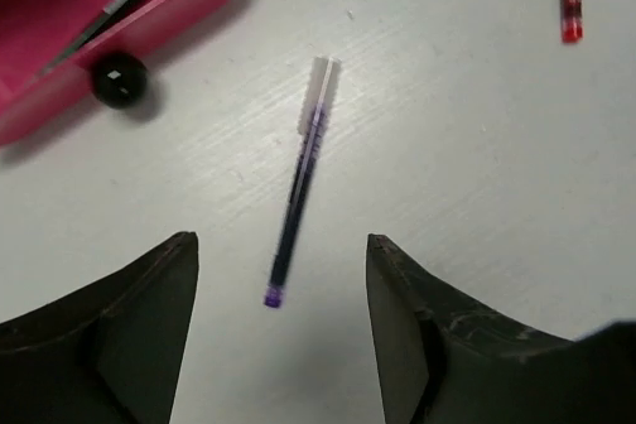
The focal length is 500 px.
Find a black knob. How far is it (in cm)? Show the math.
Pixel: (120, 77)
Edge pixels: (92, 81), (148, 81)
Size in pixels = 148 − 92 = 56 px
Real size ≈ 2.8 cm
Depth = focal length × real size ÷ size in pixels = 500 × 2.8 ÷ 56 = 25.0 cm
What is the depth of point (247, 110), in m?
0.28
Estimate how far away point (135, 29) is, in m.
0.25
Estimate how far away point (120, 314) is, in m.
0.09
